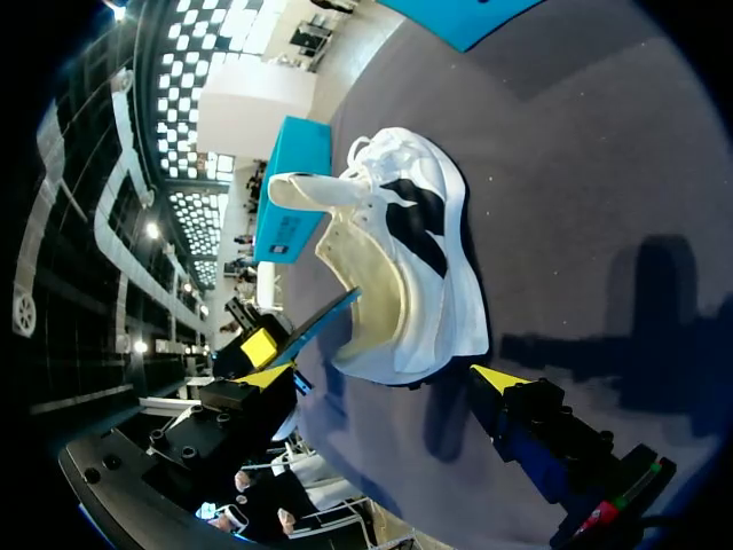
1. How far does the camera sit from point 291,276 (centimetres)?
81.2 centimetres
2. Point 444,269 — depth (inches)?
7.4 inches
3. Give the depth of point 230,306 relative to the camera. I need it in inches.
8.8 inches
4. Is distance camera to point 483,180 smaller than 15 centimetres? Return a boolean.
false
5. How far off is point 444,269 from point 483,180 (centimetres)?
9.9 centimetres
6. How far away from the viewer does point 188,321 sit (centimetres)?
577.1 centimetres
